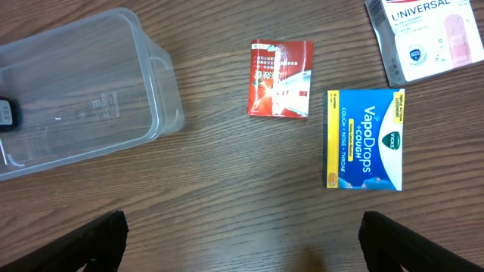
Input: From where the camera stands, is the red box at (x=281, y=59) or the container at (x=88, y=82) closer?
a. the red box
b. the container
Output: a
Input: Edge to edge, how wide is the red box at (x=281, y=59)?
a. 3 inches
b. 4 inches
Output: a
